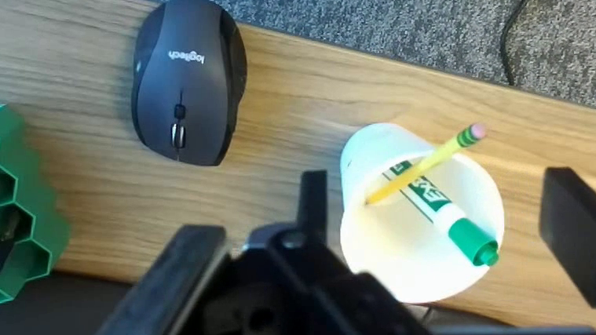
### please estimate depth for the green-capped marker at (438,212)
approximately 31.8 cm

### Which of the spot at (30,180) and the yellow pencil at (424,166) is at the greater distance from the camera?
the spot at (30,180)

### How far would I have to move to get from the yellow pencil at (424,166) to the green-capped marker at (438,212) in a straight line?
approximately 4.3 cm

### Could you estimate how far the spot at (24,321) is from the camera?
approximately 40.2 cm

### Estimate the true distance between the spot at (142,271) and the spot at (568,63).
approximately 103.9 cm

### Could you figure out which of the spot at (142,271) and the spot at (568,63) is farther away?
the spot at (568,63)

